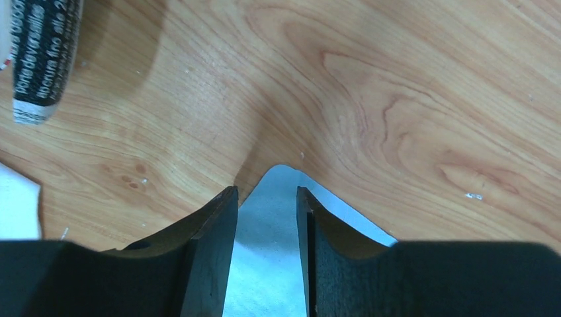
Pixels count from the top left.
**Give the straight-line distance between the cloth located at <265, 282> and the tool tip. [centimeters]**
6.4

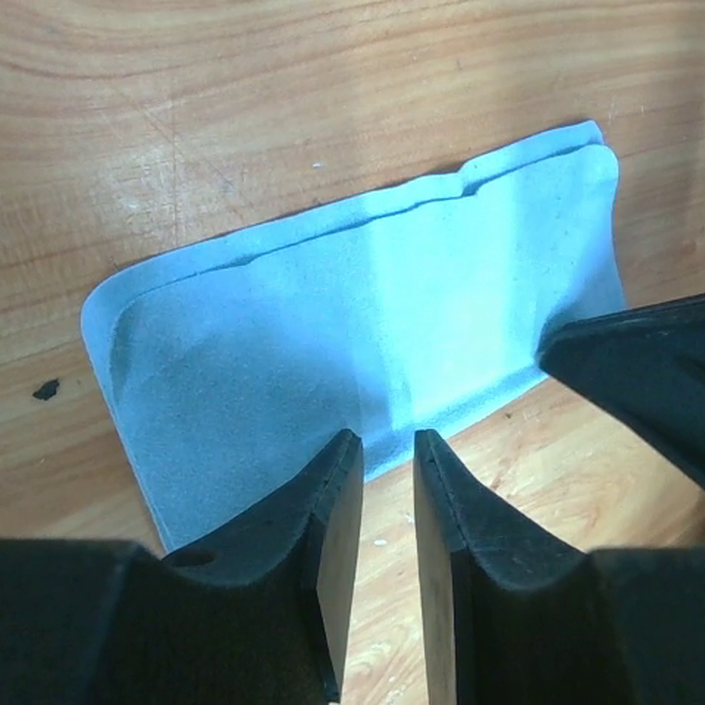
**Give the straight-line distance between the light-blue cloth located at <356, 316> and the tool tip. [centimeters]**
3.0

